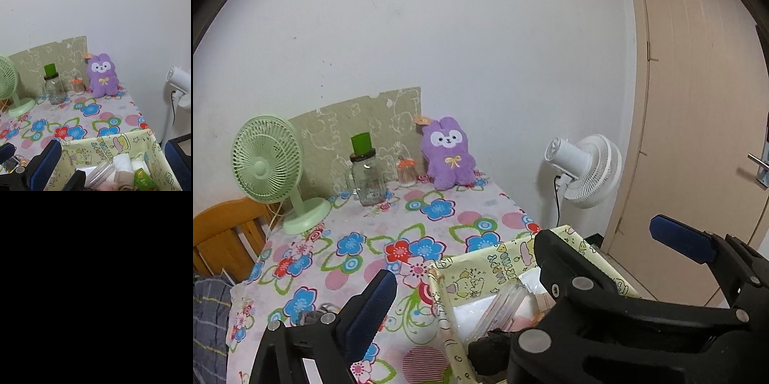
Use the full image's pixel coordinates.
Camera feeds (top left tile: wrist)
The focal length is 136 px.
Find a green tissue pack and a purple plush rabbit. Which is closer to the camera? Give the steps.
Green tissue pack: at (145, 179), depth ≈ 21.1 cm
Purple plush rabbit: at (103, 75), depth ≈ 59.7 cm
Compare the depths: 21.1 < 59.7
Answer: green tissue pack
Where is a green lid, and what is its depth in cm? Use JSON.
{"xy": [50, 70], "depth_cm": 53.3}
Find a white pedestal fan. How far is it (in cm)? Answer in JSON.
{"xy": [190, 87], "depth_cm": 62.3}
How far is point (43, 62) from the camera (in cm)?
62.6
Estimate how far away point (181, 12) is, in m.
0.591
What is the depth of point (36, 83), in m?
0.670
